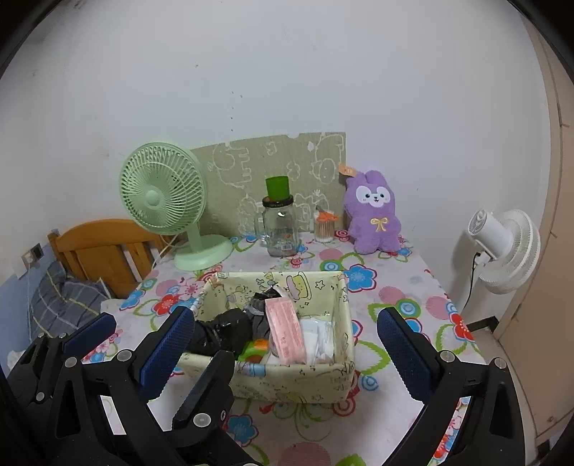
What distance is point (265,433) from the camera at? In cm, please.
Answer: 18.7
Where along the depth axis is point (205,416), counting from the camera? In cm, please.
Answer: 5.6
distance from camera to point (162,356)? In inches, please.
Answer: 2.8
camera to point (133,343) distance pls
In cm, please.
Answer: 30.8
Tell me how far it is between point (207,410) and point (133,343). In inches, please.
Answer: 14.6
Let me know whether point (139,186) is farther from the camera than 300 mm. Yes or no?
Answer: yes
